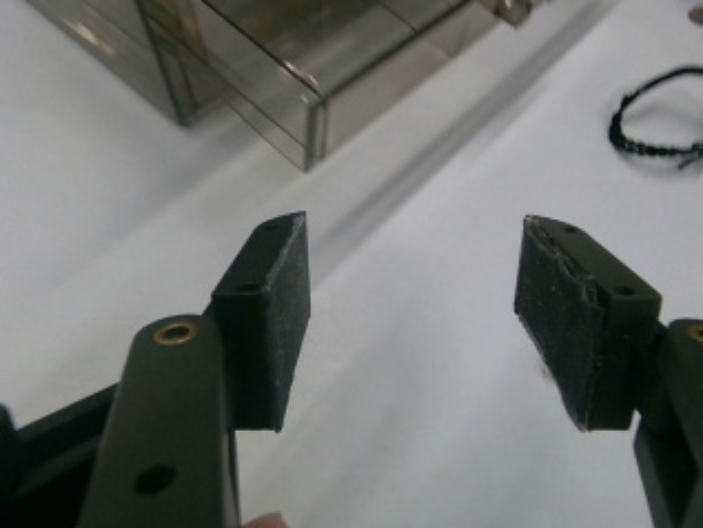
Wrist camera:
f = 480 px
Q1. How far off is the surface at 265,300 from whoever took this picture?
a: 45 millimetres
b: 79 millimetres
A1. b: 79 millimetres

Q2. Does the surface at 27,138 lie beyond 99 millimetres of the camera?
a: No
b: Yes
A2. b: Yes

Q3. depth from camera for the surface at 668,125
a: 333 millimetres
b: 217 millimetres
A3. b: 217 millimetres

